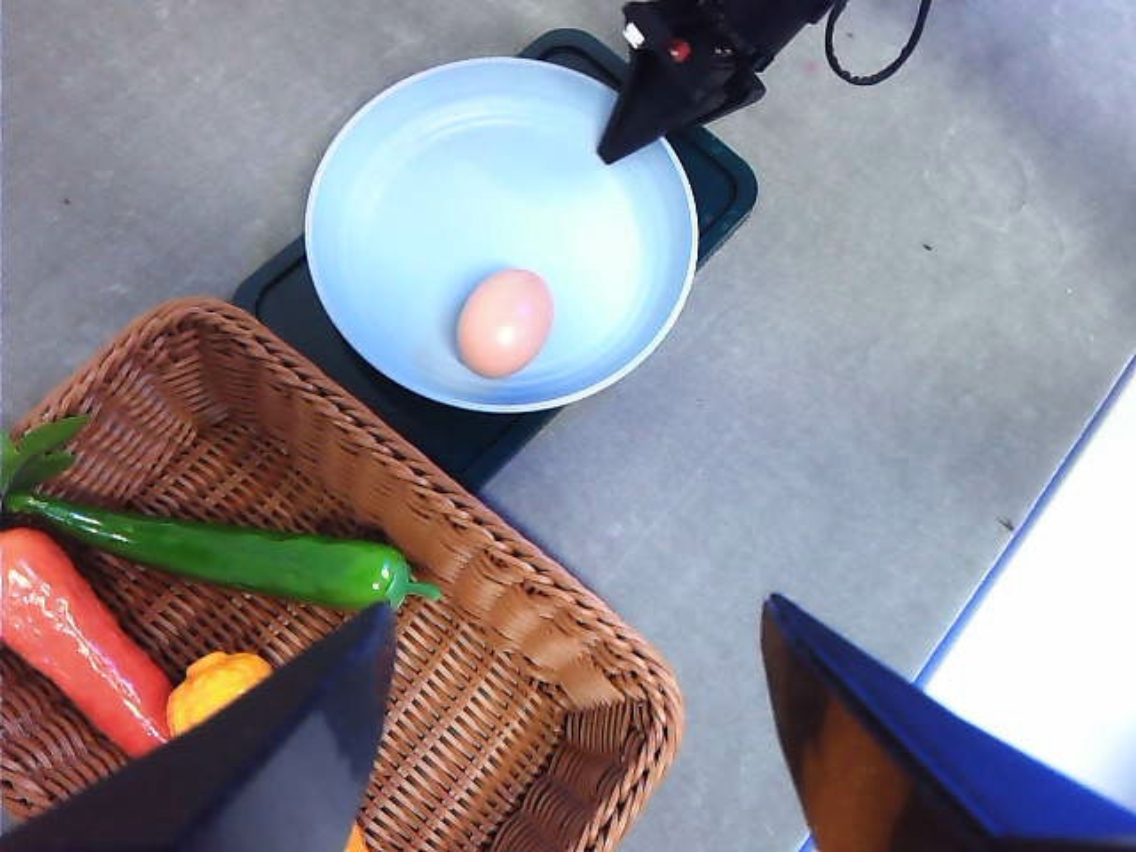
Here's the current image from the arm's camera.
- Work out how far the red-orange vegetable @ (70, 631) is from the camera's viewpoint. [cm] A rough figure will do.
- Maybe 33 cm.
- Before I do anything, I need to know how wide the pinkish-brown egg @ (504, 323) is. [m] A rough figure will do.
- 0.05 m
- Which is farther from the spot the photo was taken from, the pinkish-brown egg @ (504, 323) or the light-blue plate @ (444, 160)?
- I'd go with the light-blue plate.
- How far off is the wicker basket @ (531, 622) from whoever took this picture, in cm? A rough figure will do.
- That's 36 cm.
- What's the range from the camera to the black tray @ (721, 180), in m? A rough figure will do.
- Close to 0.47 m.
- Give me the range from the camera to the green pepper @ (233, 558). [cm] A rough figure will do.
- Approximately 35 cm.
